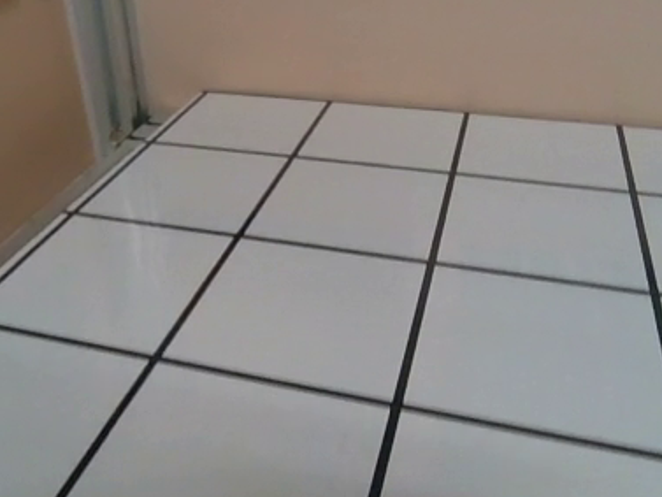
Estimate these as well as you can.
> Depth comparison between the spot at pixel (411,255) and the spot at pixel (554,23): which is farther?
The spot at pixel (554,23), by depth.
> For this photo, is the spot at pixel (153,448) or the spot at pixel (404,36) closer to the camera?
Should be the spot at pixel (153,448).
> At what distance from the camera does the spot at pixel (141,104) appear? No need to be exact.
About 55 cm from the camera.
> What's the camera depth reading for the spot at pixel (201,21)? No need to be exact.
52 cm.
> Please report the distance between the lens and the spot at pixel (401,57). No need to be exact.
It's about 50 cm away.
